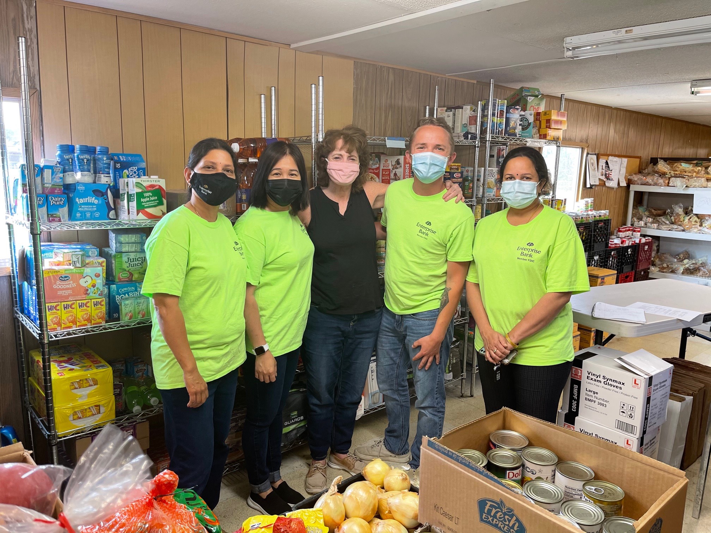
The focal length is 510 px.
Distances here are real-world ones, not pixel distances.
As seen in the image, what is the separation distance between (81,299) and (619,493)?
1951mm

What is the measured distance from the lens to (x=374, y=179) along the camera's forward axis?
3041 millimetres

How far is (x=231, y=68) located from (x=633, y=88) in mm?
3538

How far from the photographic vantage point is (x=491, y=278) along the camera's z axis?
198cm

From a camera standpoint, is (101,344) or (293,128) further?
(293,128)

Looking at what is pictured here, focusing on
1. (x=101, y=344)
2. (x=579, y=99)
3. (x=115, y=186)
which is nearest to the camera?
(x=115, y=186)

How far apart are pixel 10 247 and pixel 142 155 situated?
0.71 m

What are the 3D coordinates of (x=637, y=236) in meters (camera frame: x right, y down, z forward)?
(3.29, -0.35, 5.96)

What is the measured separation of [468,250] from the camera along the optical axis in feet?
7.03

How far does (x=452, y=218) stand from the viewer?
215 cm

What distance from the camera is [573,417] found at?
7.54 feet

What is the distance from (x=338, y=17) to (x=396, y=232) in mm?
1074

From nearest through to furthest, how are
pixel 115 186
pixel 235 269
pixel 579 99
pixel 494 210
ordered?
pixel 235 269 < pixel 115 186 < pixel 494 210 < pixel 579 99

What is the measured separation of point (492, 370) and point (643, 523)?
115 centimetres

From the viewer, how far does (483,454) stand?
118 cm

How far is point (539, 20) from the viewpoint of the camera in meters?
2.45

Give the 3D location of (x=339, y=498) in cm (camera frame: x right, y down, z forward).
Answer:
(-4, 52, 114)

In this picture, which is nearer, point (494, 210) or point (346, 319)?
point (346, 319)

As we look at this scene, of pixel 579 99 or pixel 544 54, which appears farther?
pixel 579 99

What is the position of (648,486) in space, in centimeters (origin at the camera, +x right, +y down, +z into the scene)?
(62, 46, 108)

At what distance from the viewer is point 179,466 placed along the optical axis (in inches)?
70.2

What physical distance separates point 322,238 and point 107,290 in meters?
0.92

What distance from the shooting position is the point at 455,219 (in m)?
2.14
